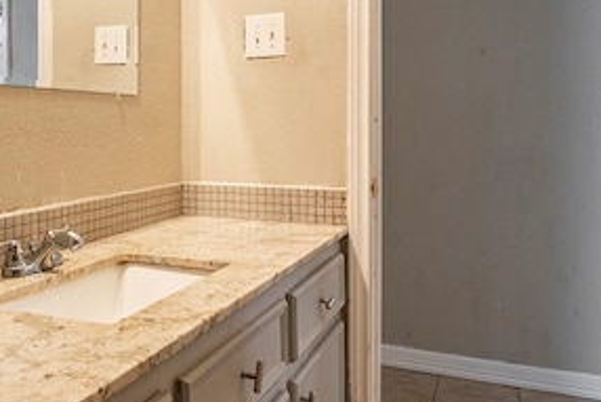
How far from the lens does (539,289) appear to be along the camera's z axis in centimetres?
289

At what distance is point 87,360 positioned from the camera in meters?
0.79

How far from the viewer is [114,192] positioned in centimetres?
166

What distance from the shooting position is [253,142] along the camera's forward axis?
75.9 inches

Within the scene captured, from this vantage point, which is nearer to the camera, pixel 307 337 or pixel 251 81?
pixel 307 337

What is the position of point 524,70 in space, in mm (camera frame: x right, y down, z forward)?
(898, -549, 2797)

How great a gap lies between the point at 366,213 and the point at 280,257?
493 millimetres

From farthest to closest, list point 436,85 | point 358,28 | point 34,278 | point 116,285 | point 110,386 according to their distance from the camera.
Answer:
1. point 436,85
2. point 358,28
3. point 116,285
4. point 34,278
5. point 110,386

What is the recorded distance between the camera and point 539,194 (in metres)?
2.84

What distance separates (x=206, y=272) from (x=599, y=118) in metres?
1.99

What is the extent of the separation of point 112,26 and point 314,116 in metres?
0.62

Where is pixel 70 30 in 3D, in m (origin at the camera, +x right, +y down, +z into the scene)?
(-0.56, -0.41, 1.47)

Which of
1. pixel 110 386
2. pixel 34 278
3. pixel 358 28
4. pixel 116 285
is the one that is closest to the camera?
pixel 110 386

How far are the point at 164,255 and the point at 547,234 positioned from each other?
191 centimetres

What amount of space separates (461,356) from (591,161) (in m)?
0.97

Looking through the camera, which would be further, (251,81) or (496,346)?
(496,346)

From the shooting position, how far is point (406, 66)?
2927mm

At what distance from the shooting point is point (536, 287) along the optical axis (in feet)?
9.49

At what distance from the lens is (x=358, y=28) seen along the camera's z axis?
1.78m

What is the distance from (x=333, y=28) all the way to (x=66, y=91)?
2.54ft

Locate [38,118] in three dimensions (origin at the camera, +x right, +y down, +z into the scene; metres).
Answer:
(-0.59, -0.18, 1.37)

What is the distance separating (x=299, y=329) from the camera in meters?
1.45

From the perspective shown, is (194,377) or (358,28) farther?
(358,28)
